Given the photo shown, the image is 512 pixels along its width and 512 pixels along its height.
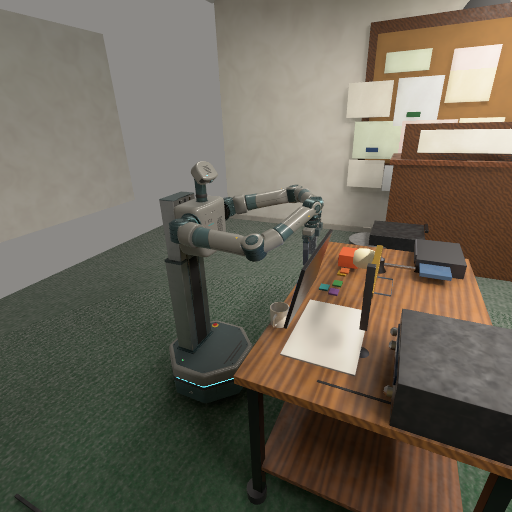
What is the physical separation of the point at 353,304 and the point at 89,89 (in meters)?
6.633

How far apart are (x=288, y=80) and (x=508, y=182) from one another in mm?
3067

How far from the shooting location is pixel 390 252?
7.190 feet

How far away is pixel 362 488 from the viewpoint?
132.7 centimetres

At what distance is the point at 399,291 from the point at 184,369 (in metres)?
1.373

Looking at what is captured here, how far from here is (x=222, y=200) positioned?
180.5 cm

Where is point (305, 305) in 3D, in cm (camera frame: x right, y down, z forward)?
(25.7, 25.7, 161.9)

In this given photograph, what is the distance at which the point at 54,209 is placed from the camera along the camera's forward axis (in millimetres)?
5665

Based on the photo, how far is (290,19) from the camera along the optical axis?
419.4 centimetres

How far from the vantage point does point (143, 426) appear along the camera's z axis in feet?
6.243

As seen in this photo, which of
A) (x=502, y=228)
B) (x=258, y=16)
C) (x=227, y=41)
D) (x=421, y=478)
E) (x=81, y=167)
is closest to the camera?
(x=421, y=478)

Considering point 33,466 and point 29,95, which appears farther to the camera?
point 29,95

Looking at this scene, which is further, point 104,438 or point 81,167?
point 81,167

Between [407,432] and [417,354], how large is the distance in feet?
0.779

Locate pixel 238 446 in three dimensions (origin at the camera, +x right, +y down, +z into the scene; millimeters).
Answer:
(-99, 1081, 1768)

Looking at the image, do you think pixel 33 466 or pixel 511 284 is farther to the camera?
pixel 511 284

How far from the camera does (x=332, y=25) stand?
4.024 m

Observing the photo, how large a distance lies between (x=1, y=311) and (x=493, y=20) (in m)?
5.970

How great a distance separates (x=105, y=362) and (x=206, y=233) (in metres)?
1.643

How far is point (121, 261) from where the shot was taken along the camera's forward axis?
414.7cm

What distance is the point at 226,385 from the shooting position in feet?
6.563

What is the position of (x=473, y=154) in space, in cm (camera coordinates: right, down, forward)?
(215.4, -100.5, 308.5)

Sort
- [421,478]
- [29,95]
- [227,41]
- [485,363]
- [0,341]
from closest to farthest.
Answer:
[485,363], [421,478], [0,341], [227,41], [29,95]
